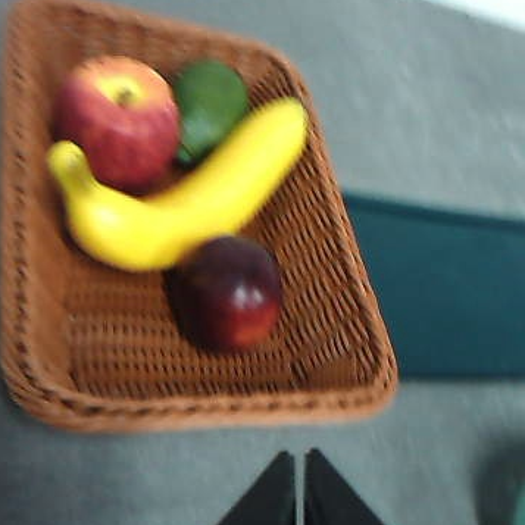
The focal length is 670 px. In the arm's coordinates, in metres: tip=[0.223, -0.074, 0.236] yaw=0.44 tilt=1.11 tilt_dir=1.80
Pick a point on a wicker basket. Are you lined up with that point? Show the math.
Wicker basket: pixel (40, 383)
Spot straight below the gripper: below the image
Error right in the image ≈ -0.056 m
Error up in the image ≈ 0.098 m
Image right, in the arm's axes = (cos(yaw), sin(yaw)) = (cos(0.44), sin(0.44)) = (0.905, 0.426)
Image up, in the arm's axes = (-sin(yaw), cos(yaw)) = (-0.426, 0.905)
Move = error right · image right + error up · image up = -0.056 · (0.905, 0.426) + 0.098 · (-0.426, 0.905) = (-0.092, 0.065) m
Goal = tip + move = (0.223, -0.074) + (-0.092, 0.065) = (0.131, -0.009) m
Length of the move = √((-0.092)² + 0.065²) = 0.113 m
Lined up (within 0.02 m)? 0.113 ≥ 0.02, so no
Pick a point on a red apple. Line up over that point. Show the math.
Red apple: pixel (112, 118)
Spot straight below the gripper: below the image
Error right in the image ≈ -0.057 m
Error up in the image ≈ 0.253 m
Image right, in the arm's axes = (cos(yaw), sin(yaw)) = (cos(0.44), sin(0.44)) = (0.905, 0.426)
Image up, in the arm's axes = (-sin(yaw), cos(yaw)) = (-0.426, 0.905)
Move = error right · image right + error up · image up = -0.057 · (0.905, 0.426) + 0.253 · (-0.426, 0.905) = (-0.159, 0.205) m
Goal = tip + move = (0.223, -0.074) + (-0.159, 0.205) = (0.064, 0.131) m
Length of the move = √((-0.159)² + 0.205²) = 0.259 m
Lined up to begin with (within 0.02 m)? 0.259 ≥ 0.02, so no
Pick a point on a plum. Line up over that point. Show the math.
Plum: pixel (231, 290)
Spot straight below the gripper: below the image
Error right in the image ≈ 0.020 m
Error up in the image ≈ 0.171 m
Image right, in the arm's axes = (cos(yaw), sin(yaw)) = (cos(0.44), sin(0.44)) = (0.905, 0.426)
Image up, in the arm's axes = (-sin(yaw), cos(yaw)) = (-0.426, 0.905)
Move = error right · image right + error up · image up = 0.020 · (0.905, 0.426) + 0.171 · (-0.426, 0.905) = (-0.055, 0.163) m
Goal = tip + move = (0.223, -0.074) + (-0.055, 0.163) = (0.168, 0.089) m
Length of the move = √((-0.055)² + 0.163²) = 0.172 m
Lined up to begin with (within 0.02 m)? 0.172 ≥ 0.02, so no
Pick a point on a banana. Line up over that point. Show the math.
Banana: pixel (187, 199)
Spot straight below the gripper: below the image
Error right in the image ≈ -0.008 m
Error up in the image ≈ 0.237 m
Image right, in the arm's axes = (cos(yaw), sin(yaw)) = (cos(0.44), sin(0.44)) = (0.905, 0.426)
Image up, in the arm's axes = (-sin(yaw), cos(yaw)) = (-0.426, 0.905)
Move = error right · image right + error up · image up = -0.008 · (0.905, 0.426) + 0.237 · (-0.426, 0.905) = (-0.108, 0.211) m
Goal = tip + move = (0.223, -0.074) + (-0.108, 0.211) = (0.115, 0.137) m
Length of the move = √((-0.108)² + 0.211²) = 0.237 m
Lined up to begin with (within 0.02 m)? 0.237 ≥ 0.02, so no
